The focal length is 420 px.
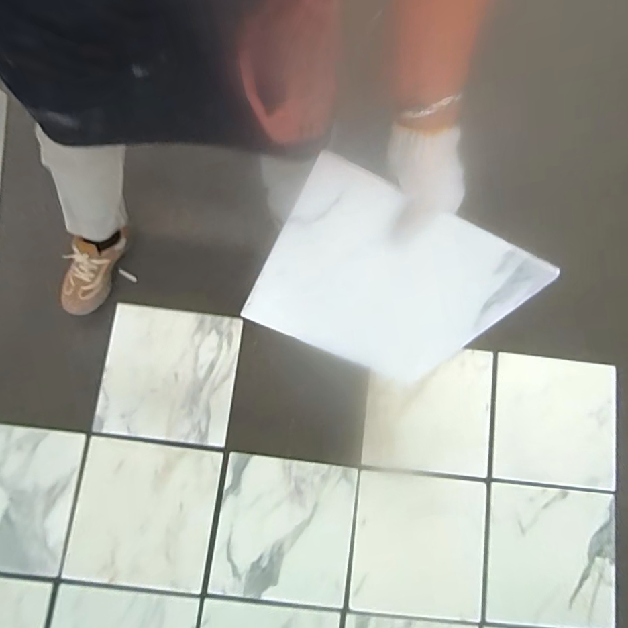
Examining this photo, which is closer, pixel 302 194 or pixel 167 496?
pixel 302 194

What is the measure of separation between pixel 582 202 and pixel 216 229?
1.164 m

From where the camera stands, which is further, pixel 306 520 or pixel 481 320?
pixel 306 520

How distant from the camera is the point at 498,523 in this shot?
0.967m

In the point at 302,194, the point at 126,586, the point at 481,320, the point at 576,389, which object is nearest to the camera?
the point at 302,194

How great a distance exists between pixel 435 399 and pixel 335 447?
0.885ft

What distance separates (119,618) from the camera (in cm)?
89.3

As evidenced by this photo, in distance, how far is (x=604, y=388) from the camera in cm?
102.8

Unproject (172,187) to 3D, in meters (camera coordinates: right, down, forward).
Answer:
(-0.349, -0.311, 1.044)

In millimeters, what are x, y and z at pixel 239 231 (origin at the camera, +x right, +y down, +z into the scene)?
(-183, -202, 1038)

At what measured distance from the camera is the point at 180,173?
3.393ft

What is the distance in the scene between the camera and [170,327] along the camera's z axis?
1.033 metres

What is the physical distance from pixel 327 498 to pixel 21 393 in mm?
789

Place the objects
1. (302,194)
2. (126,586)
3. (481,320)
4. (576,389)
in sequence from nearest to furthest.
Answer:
(302,194), (481,320), (126,586), (576,389)

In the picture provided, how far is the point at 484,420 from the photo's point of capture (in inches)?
39.94

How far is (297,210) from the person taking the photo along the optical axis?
1.591 ft

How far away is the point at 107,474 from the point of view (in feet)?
3.152

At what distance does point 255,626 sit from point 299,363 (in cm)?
57.0

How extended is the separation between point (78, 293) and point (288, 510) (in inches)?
27.49

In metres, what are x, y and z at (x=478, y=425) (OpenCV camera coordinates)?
(0.392, 0.267, 1.012)

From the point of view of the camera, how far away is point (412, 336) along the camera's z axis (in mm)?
598

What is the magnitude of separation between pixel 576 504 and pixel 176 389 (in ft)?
3.174

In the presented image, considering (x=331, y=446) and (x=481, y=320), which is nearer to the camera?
(x=481, y=320)
